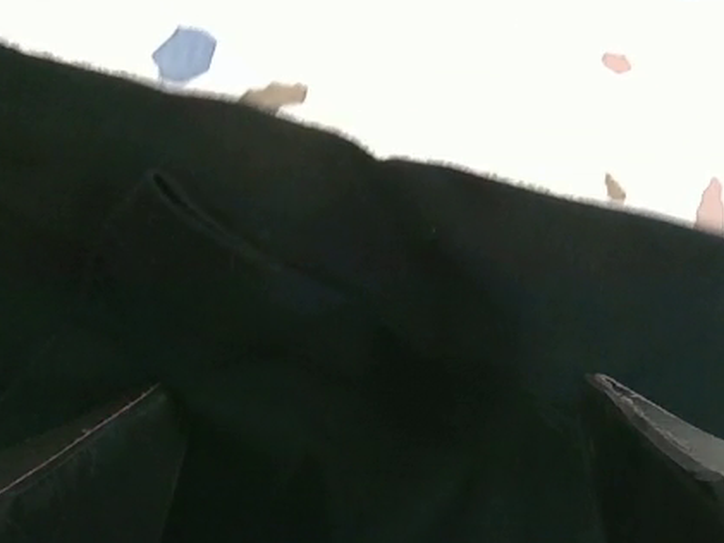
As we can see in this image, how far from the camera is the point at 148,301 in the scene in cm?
15.7

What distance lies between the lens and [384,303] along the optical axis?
16.9 centimetres

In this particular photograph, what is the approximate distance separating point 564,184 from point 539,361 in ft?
0.17

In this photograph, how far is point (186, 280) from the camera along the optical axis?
0.514ft

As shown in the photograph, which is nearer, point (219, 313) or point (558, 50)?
point (219, 313)

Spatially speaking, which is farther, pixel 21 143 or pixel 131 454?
pixel 21 143

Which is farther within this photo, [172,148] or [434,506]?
[434,506]

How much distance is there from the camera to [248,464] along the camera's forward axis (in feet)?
0.54

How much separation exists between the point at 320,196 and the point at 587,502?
11.6 centimetres

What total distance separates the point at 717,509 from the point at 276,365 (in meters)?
0.11

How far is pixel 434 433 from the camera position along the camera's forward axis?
177 mm

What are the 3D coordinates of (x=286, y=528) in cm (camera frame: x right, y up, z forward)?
(-1.9, -6.5, 17.0)

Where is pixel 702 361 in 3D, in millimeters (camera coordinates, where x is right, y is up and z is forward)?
(102, -27, 192)

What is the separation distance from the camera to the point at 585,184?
186mm

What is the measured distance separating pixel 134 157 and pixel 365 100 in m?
0.06

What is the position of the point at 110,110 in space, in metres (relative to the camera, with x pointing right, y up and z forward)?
(-0.056, 0.036, 0.155)

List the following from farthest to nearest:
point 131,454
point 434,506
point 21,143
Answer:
point 434,506 > point 21,143 > point 131,454

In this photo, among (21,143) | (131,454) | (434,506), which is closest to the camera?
(131,454)

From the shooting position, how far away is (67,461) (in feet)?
0.33

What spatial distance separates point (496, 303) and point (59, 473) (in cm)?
11.2

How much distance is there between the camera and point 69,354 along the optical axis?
0.16 m

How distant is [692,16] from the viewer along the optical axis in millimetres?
188

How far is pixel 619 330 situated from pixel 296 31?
0.387ft
